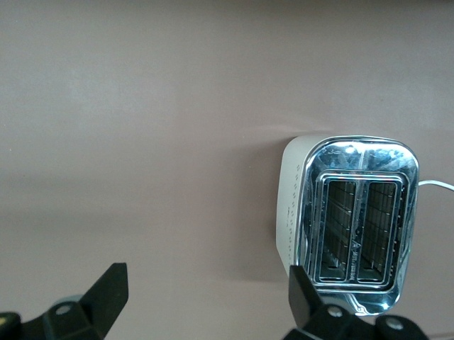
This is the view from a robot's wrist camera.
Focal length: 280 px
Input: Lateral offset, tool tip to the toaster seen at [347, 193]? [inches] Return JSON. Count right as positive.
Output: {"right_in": 6.8}
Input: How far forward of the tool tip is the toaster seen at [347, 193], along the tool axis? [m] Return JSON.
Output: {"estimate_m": 0.202}
